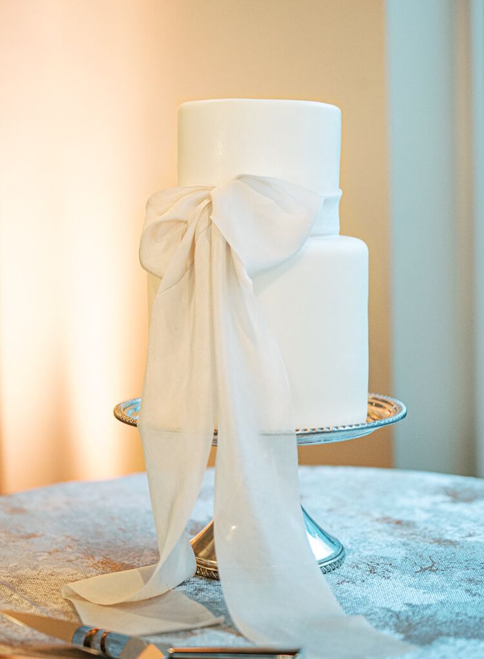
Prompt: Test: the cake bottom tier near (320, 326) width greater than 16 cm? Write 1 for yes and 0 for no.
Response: 1

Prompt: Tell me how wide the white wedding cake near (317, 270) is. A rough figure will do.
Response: About 20 cm.

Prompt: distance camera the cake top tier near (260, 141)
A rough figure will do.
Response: About 121 cm.

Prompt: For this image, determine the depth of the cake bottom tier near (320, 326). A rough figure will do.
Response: About 121 cm.

